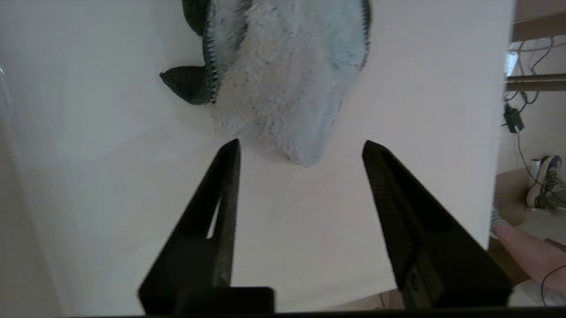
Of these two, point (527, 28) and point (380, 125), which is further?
point (527, 28)

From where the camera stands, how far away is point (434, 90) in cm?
22.9

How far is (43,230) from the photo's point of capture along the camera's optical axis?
17.7 centimetres

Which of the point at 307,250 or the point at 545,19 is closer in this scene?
the point at 307,250

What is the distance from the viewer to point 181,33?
17.1 centimetres

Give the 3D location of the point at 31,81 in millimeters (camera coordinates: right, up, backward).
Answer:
(-141, 44, -158)

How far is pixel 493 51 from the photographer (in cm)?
23.6

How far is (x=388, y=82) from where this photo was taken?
21.7 cm

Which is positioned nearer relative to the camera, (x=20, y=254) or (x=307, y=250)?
(x=20, y=254)

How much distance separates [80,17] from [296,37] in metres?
0.12

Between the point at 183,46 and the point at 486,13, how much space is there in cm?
23.9

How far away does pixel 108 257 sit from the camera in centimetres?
19.1

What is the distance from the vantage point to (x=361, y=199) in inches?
9.22

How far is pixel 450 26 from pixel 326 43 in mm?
141

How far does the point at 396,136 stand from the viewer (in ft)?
0.75

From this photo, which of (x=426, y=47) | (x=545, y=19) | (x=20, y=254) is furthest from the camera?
(x=545, y=19)

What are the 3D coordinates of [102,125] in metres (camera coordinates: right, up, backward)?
(-0.110, 0.021, -0.172)

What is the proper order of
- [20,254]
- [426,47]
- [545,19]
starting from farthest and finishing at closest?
[545,19] → [426,47] → [20,254]

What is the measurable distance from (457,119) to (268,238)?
19.0cm

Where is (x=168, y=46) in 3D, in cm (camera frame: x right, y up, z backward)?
(-6.9, 6.9, -17.1)

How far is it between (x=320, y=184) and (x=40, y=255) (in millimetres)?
194

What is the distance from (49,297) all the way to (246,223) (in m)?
0.14

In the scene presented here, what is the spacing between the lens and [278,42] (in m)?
0.12
